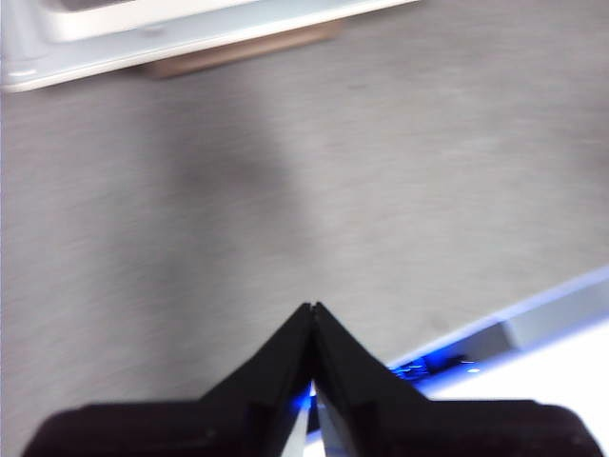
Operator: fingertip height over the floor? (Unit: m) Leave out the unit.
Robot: 0.157
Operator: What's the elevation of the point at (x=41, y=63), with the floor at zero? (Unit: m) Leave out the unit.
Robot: 0.041
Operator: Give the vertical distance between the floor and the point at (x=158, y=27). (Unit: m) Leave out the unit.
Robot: 0.041
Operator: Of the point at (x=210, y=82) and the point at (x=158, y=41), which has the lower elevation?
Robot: point at (x=210, y=82)
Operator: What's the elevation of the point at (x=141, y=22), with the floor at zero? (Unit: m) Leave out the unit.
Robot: 0.045
